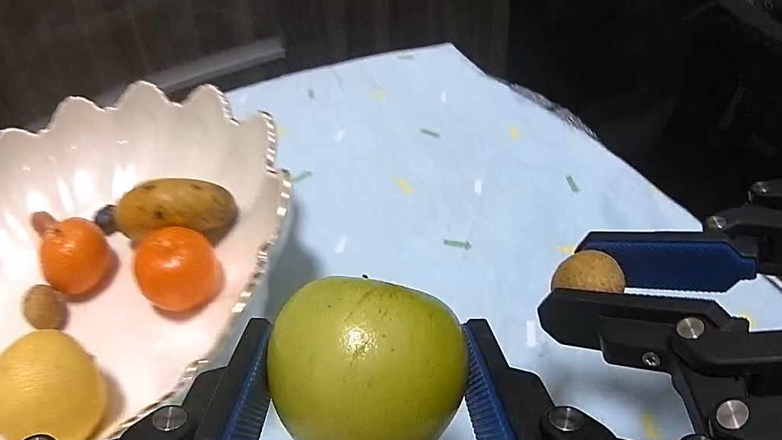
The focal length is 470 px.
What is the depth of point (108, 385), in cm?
20.1
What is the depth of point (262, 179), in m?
0.244
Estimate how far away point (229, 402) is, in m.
0.083
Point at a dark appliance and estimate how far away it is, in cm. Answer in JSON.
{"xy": [698, 50], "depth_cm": 46.3}
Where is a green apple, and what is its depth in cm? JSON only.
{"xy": [365, 361], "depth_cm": 8.9}
